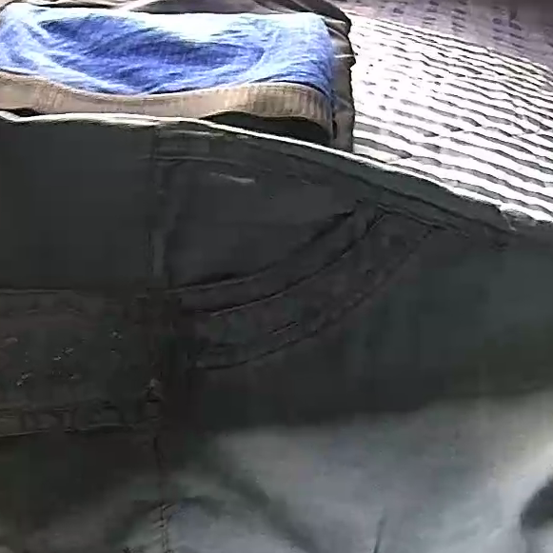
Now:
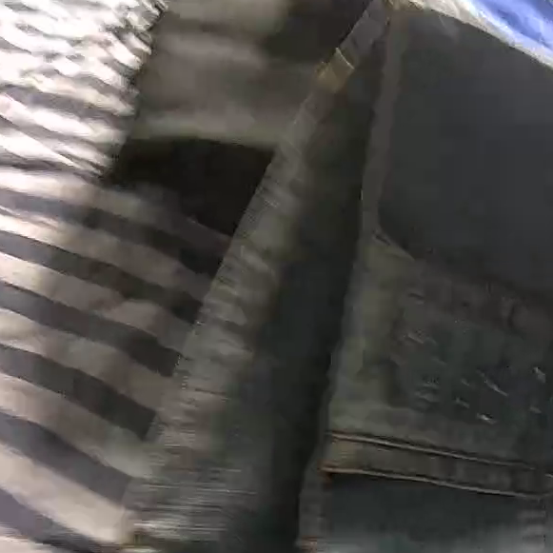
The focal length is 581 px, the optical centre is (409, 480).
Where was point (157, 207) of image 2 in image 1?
out of view
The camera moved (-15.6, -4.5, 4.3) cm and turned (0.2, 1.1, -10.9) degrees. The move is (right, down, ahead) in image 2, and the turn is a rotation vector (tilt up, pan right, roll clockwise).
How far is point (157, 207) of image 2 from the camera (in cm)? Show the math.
Same point in image 1: out of view, so can't triangulate
Estimated depth ≈ 19.3 cm
